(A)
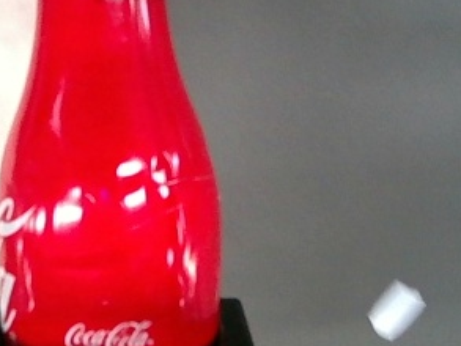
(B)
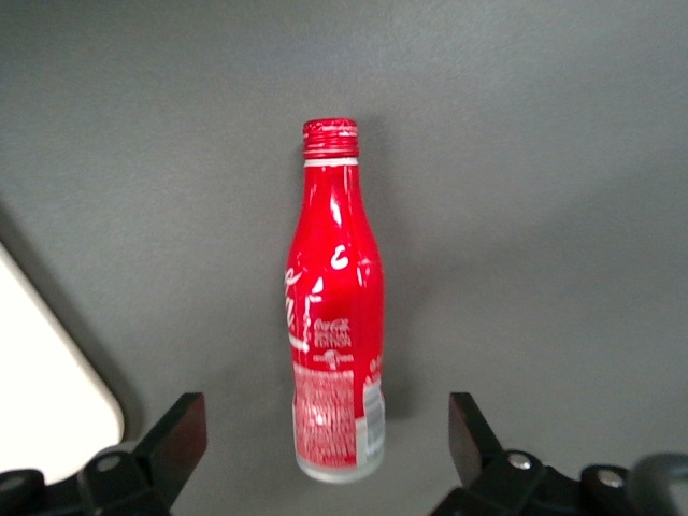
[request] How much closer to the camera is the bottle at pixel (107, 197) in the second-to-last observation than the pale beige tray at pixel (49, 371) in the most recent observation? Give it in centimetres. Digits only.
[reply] 13.5
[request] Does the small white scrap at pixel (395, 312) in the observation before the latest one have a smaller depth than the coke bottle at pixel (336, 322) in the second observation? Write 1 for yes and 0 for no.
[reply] 0
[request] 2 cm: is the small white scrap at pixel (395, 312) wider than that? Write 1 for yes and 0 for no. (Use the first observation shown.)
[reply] 1
